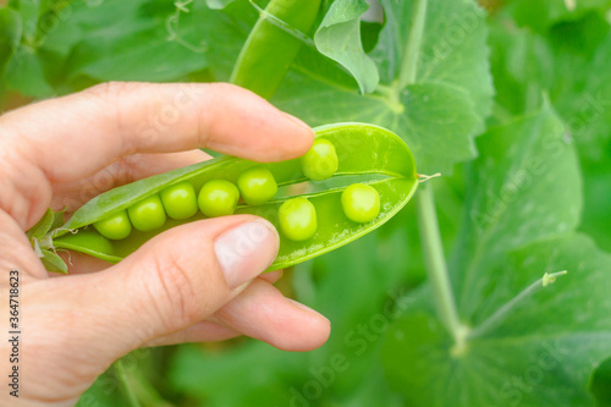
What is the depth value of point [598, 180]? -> 27.4 cm
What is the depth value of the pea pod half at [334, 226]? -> 18.4 cm
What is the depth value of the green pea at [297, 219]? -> 17.8 cm
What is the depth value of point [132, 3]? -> 24.1 cm
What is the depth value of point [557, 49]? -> 26.9 cm
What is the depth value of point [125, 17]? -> 24.3 cm
